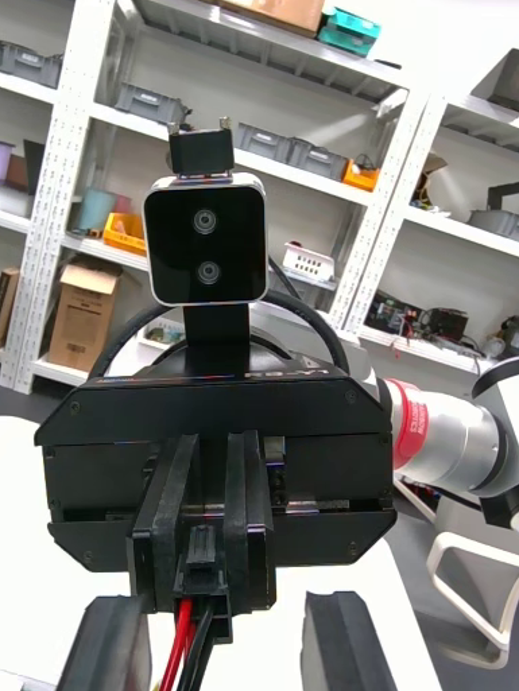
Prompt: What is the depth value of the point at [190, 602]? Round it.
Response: approximately 0.1 m

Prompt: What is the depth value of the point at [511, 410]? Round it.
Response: approximately 0.4 m

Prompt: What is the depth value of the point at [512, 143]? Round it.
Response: approximately 2.5 m

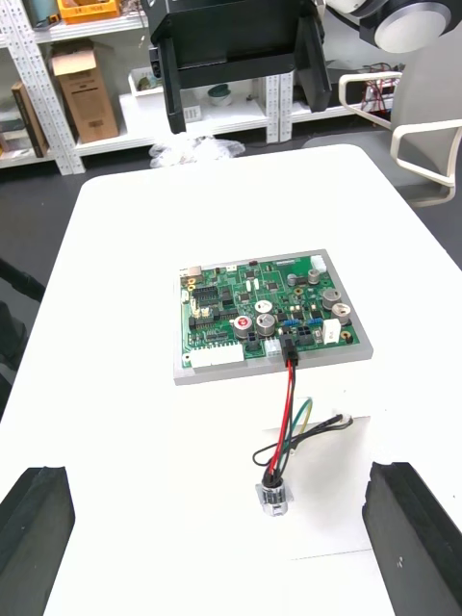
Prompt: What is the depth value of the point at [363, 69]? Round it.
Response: approximately 2.6 m

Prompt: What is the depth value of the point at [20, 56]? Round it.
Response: approximately 1.9 m

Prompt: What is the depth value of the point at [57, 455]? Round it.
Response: approximately 0.5 m

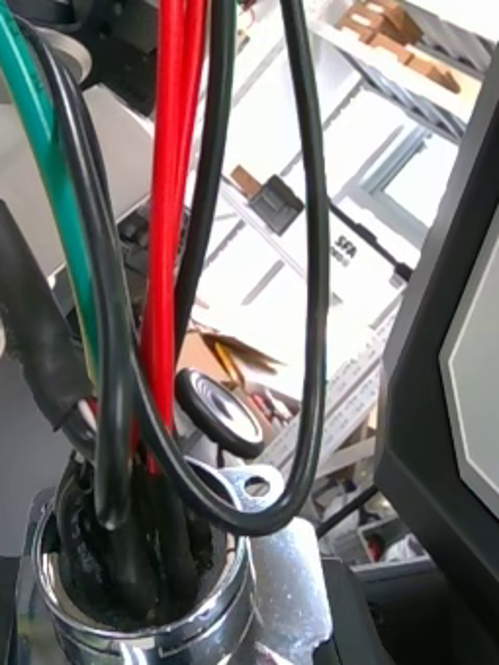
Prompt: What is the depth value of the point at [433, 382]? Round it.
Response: approximately 0.2 m

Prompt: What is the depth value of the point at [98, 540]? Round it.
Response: approximately 0.1 m

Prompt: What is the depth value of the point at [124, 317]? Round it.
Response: approximately 0.1 m

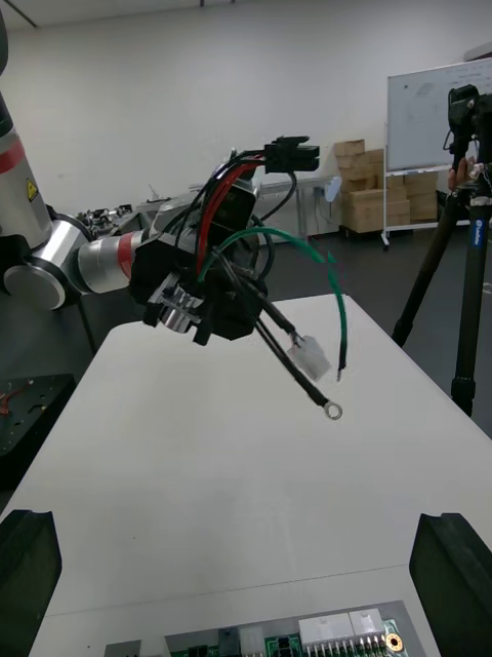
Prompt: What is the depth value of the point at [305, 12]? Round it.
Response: approximately 3.8 m

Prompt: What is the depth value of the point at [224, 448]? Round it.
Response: approximately 0.6 m

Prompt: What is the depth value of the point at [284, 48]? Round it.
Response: approximately 3.9 m

